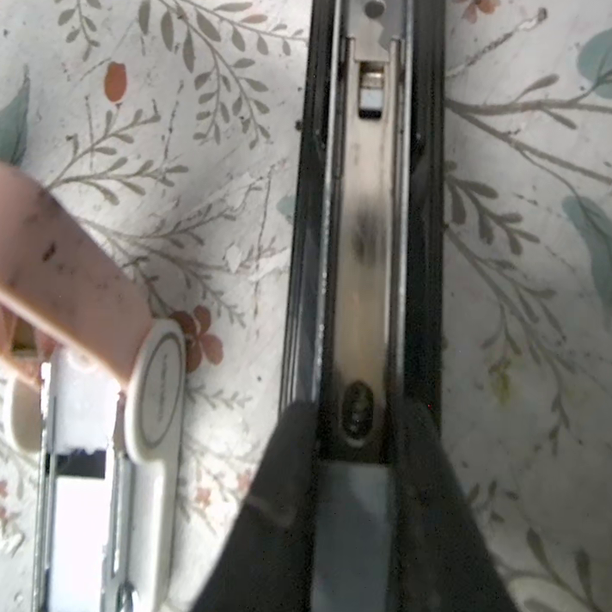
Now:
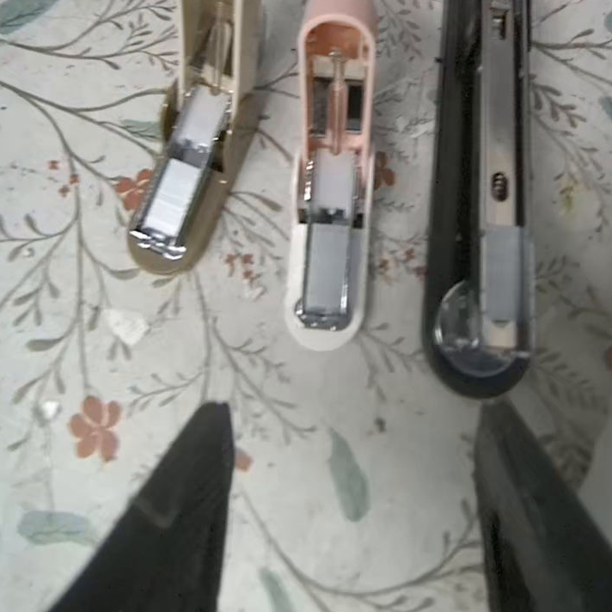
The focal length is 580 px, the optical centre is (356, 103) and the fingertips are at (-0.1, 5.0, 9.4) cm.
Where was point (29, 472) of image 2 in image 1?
out of view
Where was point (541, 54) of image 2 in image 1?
[465, 125]
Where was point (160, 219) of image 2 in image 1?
out of view
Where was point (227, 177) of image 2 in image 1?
out of view
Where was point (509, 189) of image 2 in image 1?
[374, 419]
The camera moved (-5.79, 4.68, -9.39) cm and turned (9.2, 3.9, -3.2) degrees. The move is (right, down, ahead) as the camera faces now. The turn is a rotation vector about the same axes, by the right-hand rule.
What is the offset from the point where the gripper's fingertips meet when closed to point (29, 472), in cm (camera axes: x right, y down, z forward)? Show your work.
Match in image 1: out of view, so can't triangulate
Estimated depth ~ 18.7 cm
Right of the camera ~ -10.5 cm
Down from the camera ~ 11.2 cm
From the fingertips = (right, down, depth) - fingertips = (-10.5, 11.2, 18.7) - (-0.1, 5.0, 9.4) = (-10.4, 6.2, 9.3) cm
Between the fingers? no
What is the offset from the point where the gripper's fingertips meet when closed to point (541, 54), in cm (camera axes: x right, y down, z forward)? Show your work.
Match in image 1: (465, 125)
Lens distortion: small
Corrected for the turn = (465, 125) rotated by (-9.2, -3.9, 3.2) degrees = (422, 224)
Shift in y = 224 - 54 = 170 px
Pixels from centre = 224 - 103 = 121 px
Depth = (focal length * move down - pixels from centre * move ahead) / shift = (580 * 4.68 - 121 * (-9.39)) / 170 = (2714.4 - (-1136.19)) / 170 = 3850.59 / 170 = 22.7 cm
Right of the camera = (x - centre x) * depth / focal length = (541 - 356) * 22.7 / 580 = 7.2 cm
Down from the camera = (y - centre y) * depth / focal length = (54 - 103) * 22.7 / 580 = -1.9 cm
From the fingertips = (right, down, depth) - fingertips = (7.2, -1.9, 22.7) - (-0.1, 5.0, 9.4) = (7.3, -6.9, 13.3) cm
Between the fingers? no
